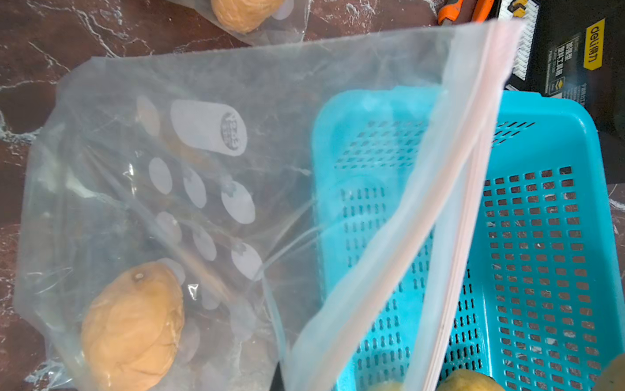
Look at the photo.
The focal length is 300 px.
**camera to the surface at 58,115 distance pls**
About 21.9 cm

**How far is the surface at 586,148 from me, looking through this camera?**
About 27.2 cm

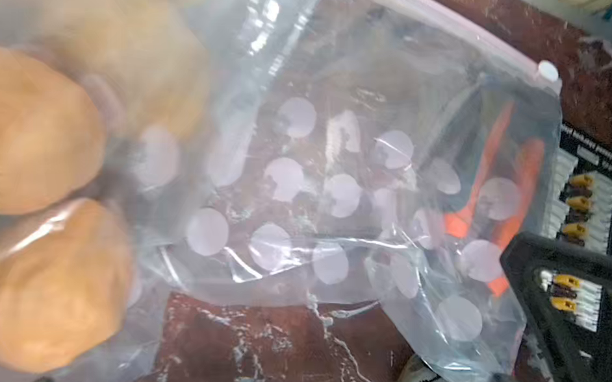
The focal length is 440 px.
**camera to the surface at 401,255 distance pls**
About 28.6 cm

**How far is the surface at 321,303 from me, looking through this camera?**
About 27.4 cm

